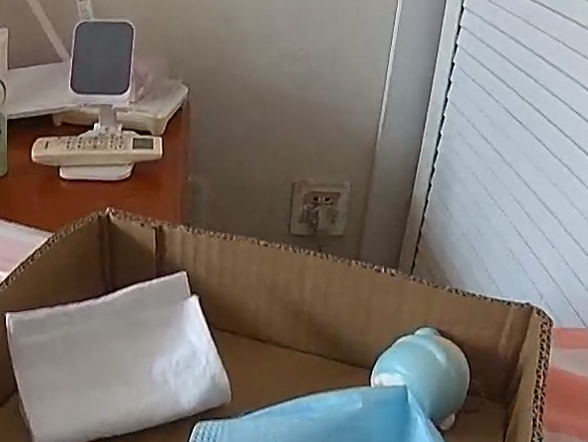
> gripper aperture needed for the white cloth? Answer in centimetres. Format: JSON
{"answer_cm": 6.5}
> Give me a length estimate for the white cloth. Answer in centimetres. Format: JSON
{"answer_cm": 9.7}
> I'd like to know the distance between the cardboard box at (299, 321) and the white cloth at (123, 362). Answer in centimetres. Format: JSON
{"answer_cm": 10.6}
